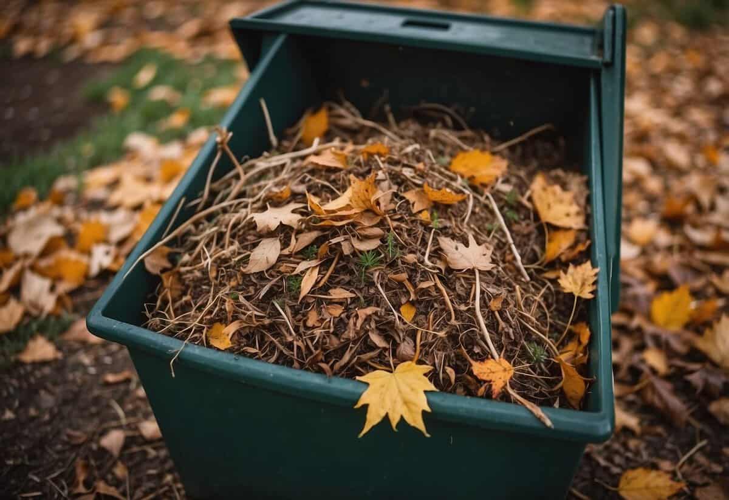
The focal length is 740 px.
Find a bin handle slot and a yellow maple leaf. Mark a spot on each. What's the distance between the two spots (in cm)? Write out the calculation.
Bin handle slot: pixel (426, 24), depth: about 123.3 cm
Yellow maple leaf: pixel (397, 396), depth: about 77.9 cm
Difference across the image: about 53.4 cm
Depth difference = 123.3 - 77.9 = 45.4 cm
Distance = sqrt(difference across the image^2 + depth difference^2) = sqrt(53.4^2 + 45.4^2) = 70.1 cm
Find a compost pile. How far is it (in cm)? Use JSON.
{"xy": [391, 255], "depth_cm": 89.5}
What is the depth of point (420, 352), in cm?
85.7
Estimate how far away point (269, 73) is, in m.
1.18
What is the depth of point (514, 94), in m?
1.20
